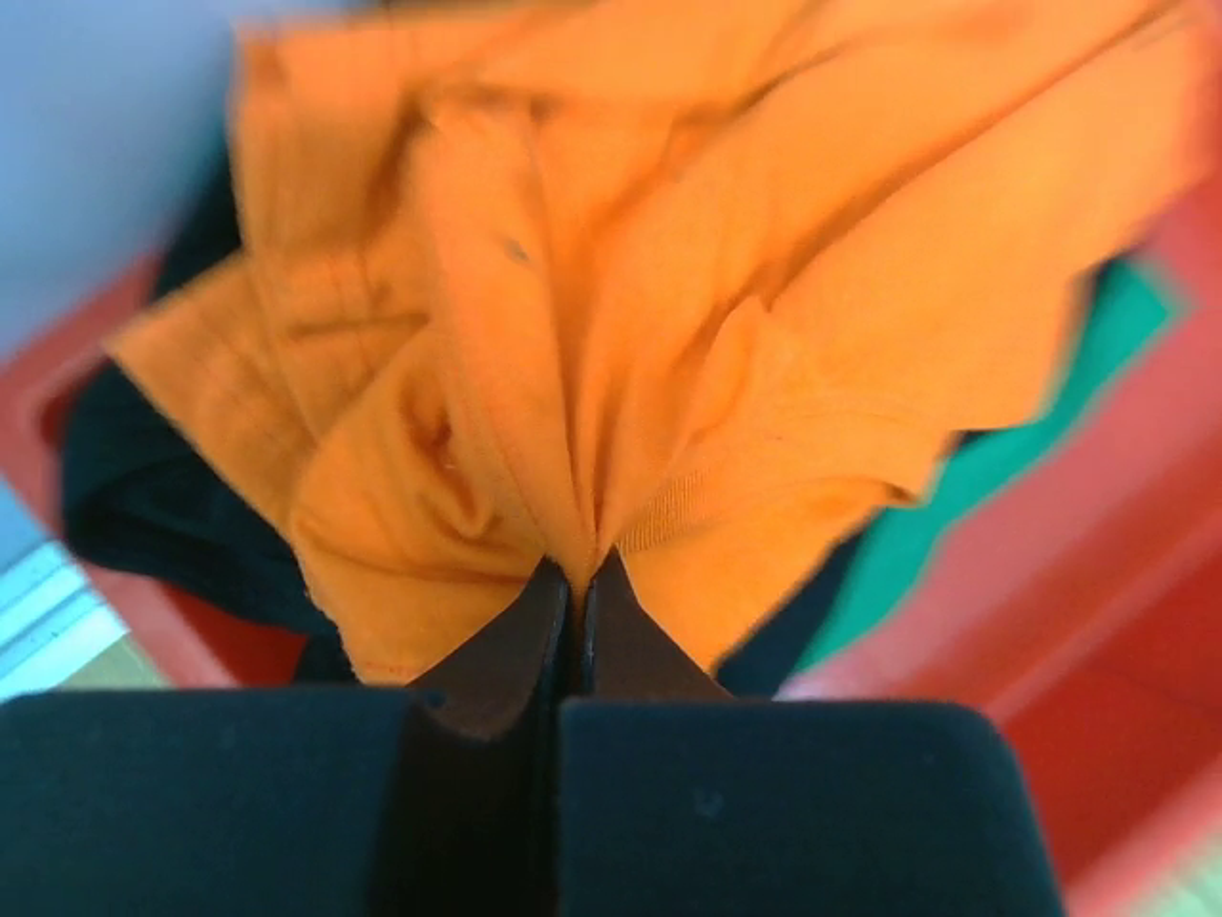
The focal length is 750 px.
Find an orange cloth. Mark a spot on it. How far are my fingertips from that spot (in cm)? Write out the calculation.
Where the fingertips would meet: pixel (583, 562), depth ~ 14.9 cm
Orange cloth: pixel (659, 277), depth ~ 16.5 cm
Forward = object depth - fingertip depth = 16.5 - 14.9 = 1.6 cm
Right of the fingertips ~ 1.6 cm
Down from the fingertips ~ -6.1 cm
Total distance = sqrt(forward**2 + right**2 + down**2) = sqrt(1.6**2 + 1.6**2 + (-6.1)**2) = 6.5 cm
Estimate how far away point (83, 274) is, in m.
0.176
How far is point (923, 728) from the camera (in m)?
0.032
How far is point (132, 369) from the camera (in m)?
0.165
